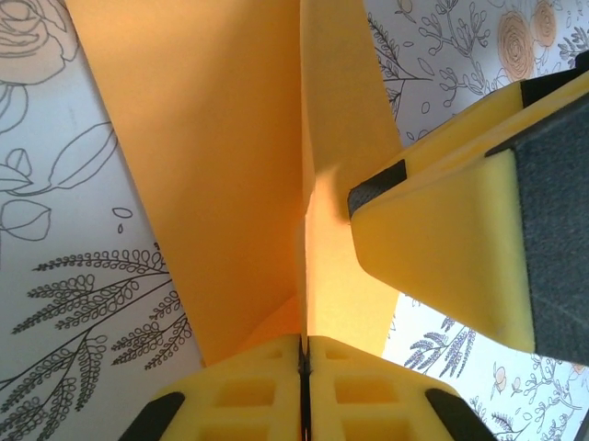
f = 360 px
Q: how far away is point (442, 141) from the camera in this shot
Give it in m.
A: 0.111 metres, roughly.
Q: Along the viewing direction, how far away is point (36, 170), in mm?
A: Roughly 78 millimetres from the viewpoint.
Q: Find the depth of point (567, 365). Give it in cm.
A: The depth is 23.5 centimetres.
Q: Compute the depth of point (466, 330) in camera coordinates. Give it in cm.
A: It's 17.0 centimetres away.
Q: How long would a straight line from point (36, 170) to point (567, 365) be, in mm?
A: Straight line: 303 millimetres.
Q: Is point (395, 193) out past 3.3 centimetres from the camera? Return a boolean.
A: True
